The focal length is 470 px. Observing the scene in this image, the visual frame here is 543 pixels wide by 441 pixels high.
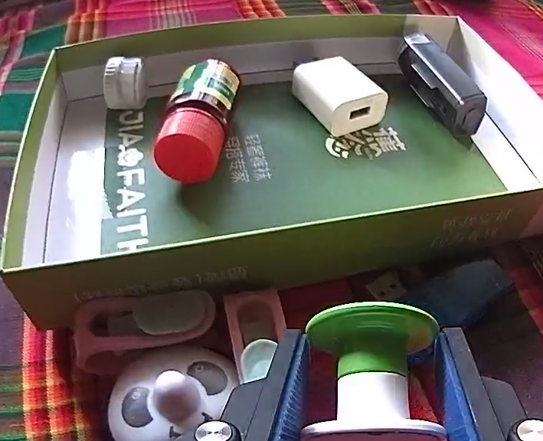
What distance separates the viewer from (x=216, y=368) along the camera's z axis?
138 millimetres

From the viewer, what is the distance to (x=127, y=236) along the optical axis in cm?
18.4

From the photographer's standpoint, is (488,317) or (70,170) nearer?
(488,317)

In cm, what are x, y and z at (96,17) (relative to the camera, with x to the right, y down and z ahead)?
(-13.7, -14.8, 31.4)

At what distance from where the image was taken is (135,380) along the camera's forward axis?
5.25 inches

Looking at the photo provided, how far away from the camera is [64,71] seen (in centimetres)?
23.2

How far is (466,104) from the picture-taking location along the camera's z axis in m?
0.21

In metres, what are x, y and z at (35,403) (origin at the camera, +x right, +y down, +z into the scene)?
(-0.086, 0.062, 0.143)

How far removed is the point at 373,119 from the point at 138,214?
124mm

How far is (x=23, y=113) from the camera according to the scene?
0.24 metres

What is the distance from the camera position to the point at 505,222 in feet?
0.57

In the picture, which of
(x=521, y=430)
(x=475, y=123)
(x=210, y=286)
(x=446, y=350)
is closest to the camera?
(x=521, y=430)

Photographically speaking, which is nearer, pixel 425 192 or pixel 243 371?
pixel 243 371

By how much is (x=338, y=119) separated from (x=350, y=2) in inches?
6.96

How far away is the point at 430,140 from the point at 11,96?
0.25m

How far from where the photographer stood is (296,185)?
0.21 metres

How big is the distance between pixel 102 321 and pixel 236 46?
0.541 feet
